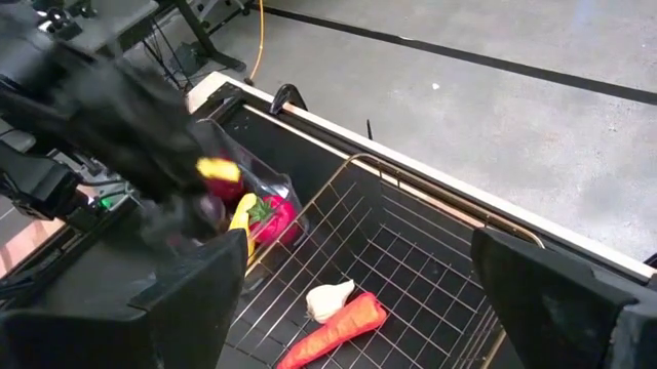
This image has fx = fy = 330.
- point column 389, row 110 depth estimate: 1797 millimeters
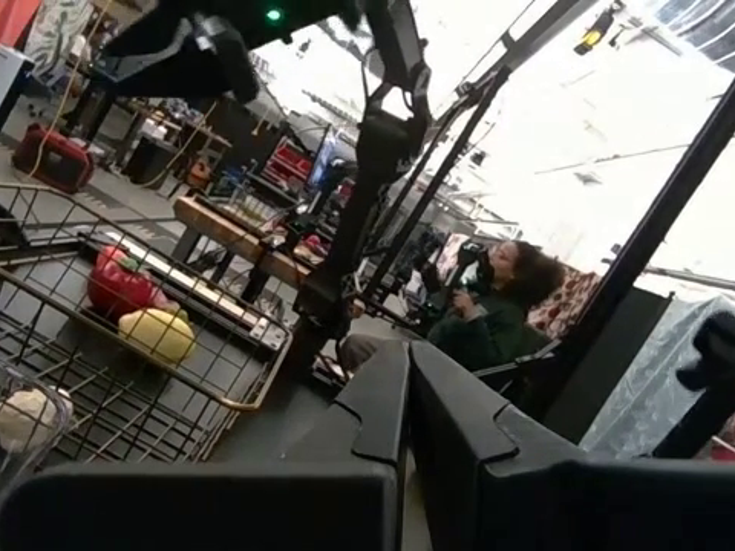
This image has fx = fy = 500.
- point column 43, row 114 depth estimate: 4213 millimeters
